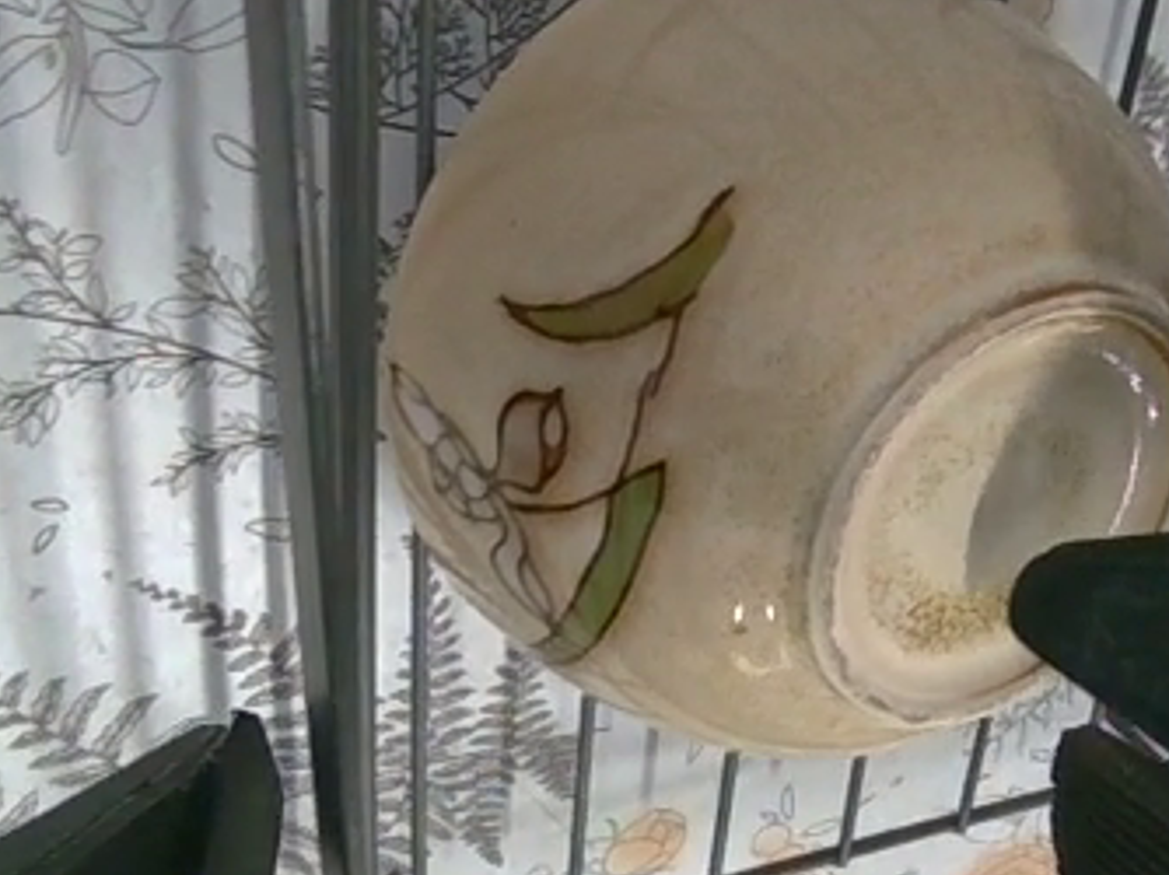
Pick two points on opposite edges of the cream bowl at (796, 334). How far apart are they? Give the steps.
Actual span ≈ 9.5 cm
Edge pixels: (547, 660), (1044, 36)
Apparent span = √((1044 - 547)² + (660 - 36)²) = 798 px
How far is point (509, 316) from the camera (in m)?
0.170
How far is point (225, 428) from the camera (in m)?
0.227
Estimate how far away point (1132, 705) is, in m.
0.176
